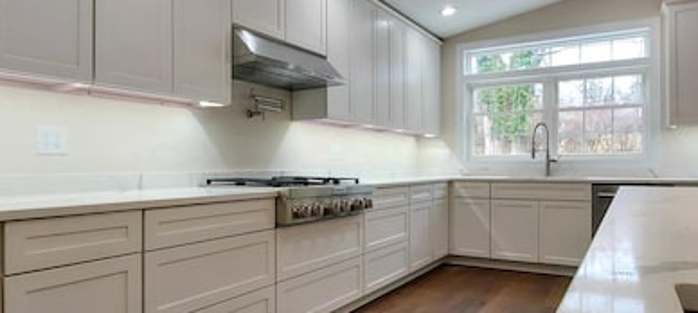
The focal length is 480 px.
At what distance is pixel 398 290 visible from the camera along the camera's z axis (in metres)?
3.61

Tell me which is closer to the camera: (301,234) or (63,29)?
(63,29)

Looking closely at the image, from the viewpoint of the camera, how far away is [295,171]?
11.1ft

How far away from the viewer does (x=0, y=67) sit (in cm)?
173

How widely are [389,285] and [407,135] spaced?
1921 millimetres

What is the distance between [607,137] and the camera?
14.1 feet

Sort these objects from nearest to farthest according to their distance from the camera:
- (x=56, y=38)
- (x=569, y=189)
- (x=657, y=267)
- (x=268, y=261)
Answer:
(x=657, y=267)
(x=56, y=38)
(x=268, y=261)
(x=569, y=189)

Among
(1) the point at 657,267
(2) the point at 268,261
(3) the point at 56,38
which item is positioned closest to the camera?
(1) the point at 657,267

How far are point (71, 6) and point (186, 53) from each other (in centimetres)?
53

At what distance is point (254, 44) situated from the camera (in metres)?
2.58

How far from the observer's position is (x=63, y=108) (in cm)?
214

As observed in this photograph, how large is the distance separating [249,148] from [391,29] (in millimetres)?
1777

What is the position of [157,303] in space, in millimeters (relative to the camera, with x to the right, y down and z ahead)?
(-714, 552, 1815)

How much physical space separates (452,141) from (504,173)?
65 centimetres

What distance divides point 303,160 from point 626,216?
101 inches

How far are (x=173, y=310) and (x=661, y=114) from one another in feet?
13.5

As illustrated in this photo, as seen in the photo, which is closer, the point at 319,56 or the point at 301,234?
the point at 301,234

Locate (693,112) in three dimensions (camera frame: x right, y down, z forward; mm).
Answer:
(2763, -351, 3697)

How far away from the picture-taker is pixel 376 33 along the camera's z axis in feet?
12.7

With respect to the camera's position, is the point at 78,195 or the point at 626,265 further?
the point at 78,195

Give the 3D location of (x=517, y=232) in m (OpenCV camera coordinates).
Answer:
(1.46, 0.66, 4.05)

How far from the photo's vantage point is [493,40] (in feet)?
15.7

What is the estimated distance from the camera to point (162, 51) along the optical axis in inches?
88.1
